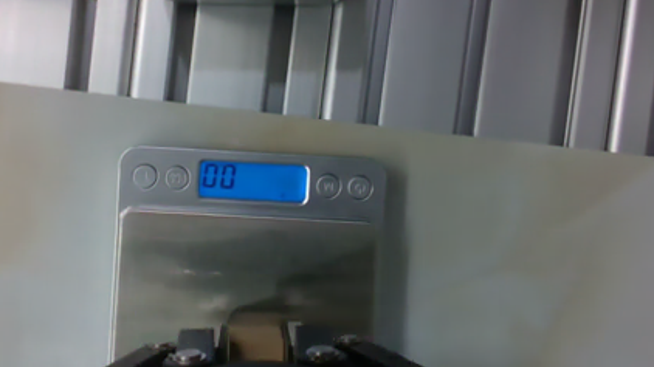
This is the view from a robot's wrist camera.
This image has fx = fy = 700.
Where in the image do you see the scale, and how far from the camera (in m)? 244,251, 0.268 m
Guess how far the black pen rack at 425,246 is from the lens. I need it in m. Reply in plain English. I don't see the black pen rack anywhere in the frame.
